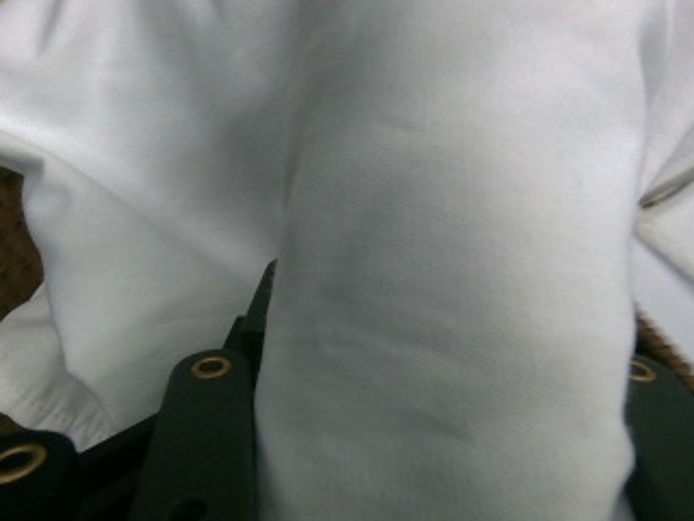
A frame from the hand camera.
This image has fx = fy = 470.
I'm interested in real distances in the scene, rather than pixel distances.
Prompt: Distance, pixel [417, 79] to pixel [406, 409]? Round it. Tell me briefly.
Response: Approximately 4 cm.

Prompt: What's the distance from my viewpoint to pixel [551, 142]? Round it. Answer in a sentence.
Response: I'd say 6 cm.

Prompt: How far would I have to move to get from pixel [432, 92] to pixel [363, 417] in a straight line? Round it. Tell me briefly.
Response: Looks like 4 cm.

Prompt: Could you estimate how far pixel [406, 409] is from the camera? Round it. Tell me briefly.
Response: Depth: 6 cm.

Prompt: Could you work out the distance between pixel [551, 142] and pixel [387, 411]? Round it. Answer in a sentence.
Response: They're about 4 cm apart.

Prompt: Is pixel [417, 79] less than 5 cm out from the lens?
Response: No.

